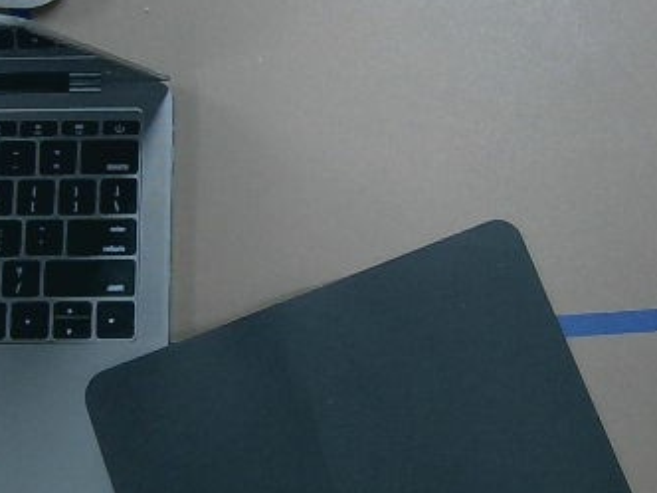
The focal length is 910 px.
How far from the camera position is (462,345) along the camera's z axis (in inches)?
16.21

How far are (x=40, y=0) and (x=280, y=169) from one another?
0.141 metres

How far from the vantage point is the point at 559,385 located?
1.341 ft

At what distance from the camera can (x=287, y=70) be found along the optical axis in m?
0.430

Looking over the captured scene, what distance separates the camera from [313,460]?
1.335 feet

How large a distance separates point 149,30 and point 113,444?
19.3 centimetres

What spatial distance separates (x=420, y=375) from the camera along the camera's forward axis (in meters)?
0.411

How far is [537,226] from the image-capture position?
419mm

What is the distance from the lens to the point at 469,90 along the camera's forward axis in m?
0.427

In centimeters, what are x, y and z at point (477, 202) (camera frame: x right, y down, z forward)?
(6.9, -2.0, 42.1)

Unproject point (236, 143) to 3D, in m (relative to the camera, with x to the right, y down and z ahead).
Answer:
(-0.043, -0.048, 0.426)

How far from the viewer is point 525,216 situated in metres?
0.419

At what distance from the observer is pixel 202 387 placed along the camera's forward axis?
0.411m

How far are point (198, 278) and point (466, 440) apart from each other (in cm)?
14.0

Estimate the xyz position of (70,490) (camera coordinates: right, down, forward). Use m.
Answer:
(-0.114, 0.107, 0.406)

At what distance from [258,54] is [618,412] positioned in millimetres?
232

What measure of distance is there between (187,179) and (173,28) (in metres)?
0.074

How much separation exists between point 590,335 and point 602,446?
0.159 ft

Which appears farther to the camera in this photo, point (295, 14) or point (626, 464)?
point (295, 14)
